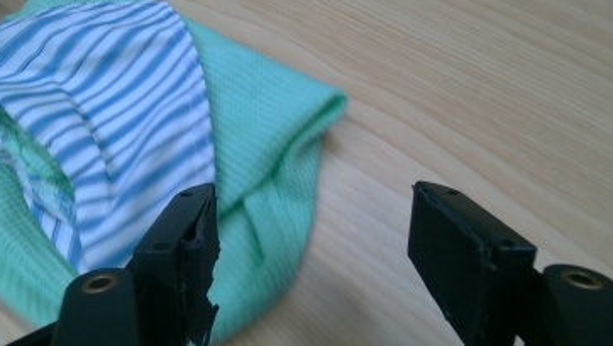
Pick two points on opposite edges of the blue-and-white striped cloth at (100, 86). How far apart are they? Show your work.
True size ≈ 9.5 cm
Edge pixels: (14, 169), (176, 15)
Size in the image = √((176 - 14)² + (169 - 15)²) = 224 px
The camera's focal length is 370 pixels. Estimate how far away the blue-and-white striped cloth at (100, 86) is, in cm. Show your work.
Depth = focal length × true size / size in the image = 370 × 9.5 / 224 = 15.7 cm
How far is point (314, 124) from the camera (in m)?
0.153
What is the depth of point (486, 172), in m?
0.154
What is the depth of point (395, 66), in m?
0.181
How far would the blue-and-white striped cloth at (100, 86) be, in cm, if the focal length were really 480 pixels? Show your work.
Depth = focal length × true size / size in the image = 480 × 9.5 / 224 = 20.4 cm
